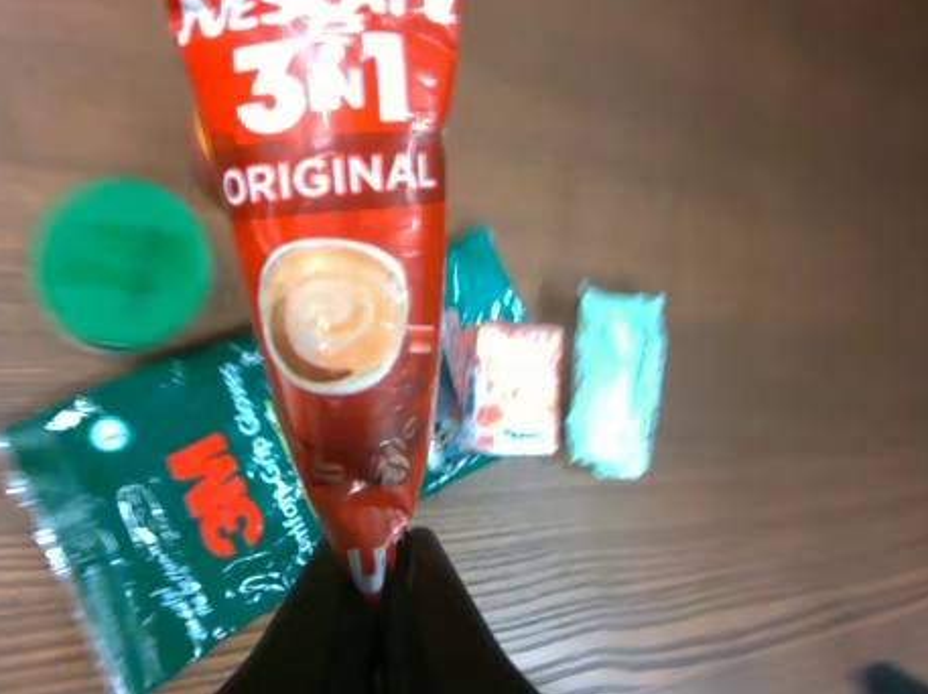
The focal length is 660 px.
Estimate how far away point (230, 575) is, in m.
0.324
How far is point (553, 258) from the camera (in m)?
0.454
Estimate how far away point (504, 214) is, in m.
0.439
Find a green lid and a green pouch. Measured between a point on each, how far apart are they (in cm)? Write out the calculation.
Green lid: pixel (120, 270), depth: about 25.2 cm
Green pouch: pixel (157, 483), depth: about 31.4 cm
Gap in the image plane: about 9.6 cm
Depth gap = 31.4 - 25.2 = 6.2 cm
Total distance = sqrt(gap in the image plane^2 + depth gap^2) = sqrt(9.6^2 + 6.2^2) = 11.4 cm
